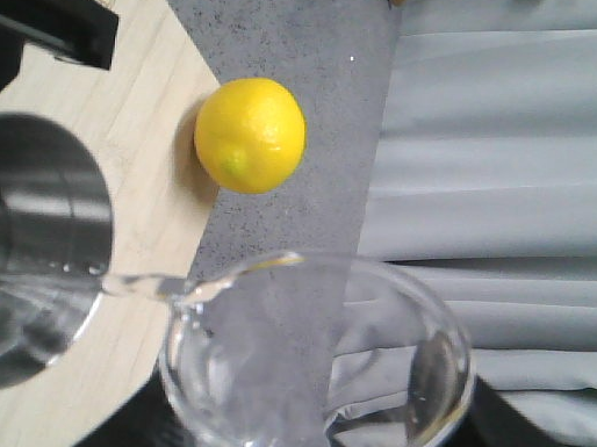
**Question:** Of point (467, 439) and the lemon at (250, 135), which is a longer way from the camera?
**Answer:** the lemon at (250, 135)

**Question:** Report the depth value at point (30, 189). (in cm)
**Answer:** ~11.3 cm

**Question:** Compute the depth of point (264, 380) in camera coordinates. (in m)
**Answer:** ~0.117 m

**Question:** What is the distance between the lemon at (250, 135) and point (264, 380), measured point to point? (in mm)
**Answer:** ~212 mm

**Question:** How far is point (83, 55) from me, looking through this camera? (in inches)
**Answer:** ~6.9 in

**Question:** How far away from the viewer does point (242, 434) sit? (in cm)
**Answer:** ~11.8 cm

